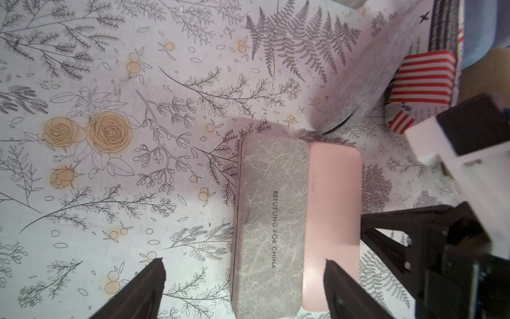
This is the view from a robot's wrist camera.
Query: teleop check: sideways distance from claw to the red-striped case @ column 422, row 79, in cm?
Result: Roughly 19.6 cm to the right.
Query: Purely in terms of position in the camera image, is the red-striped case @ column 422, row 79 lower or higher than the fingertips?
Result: The red-striped case @ column 422, row 79 is higher in the camera image.
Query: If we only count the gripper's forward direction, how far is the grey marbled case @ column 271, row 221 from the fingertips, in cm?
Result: 6.7 cm.
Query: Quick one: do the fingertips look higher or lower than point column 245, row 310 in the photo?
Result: The fingertips are higher in the photo.
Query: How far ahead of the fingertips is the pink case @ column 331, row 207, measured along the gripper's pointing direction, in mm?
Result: 85 mm forward.
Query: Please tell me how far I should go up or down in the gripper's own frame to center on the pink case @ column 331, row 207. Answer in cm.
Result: The TCP, moving up or down in the gripper's frame to center on the pink case @ column 331, row 207, needs to go 3.3 cm down.
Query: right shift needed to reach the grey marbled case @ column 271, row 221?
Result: yes
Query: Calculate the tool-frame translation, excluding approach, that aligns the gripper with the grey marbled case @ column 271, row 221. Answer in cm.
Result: The gripper should go 2.2 cm to the right and 3.3 cm down.
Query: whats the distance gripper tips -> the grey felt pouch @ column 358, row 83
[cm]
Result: It's 17.7 cm.
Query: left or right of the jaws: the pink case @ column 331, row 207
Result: Right for the pink case @ column 331, row 207.
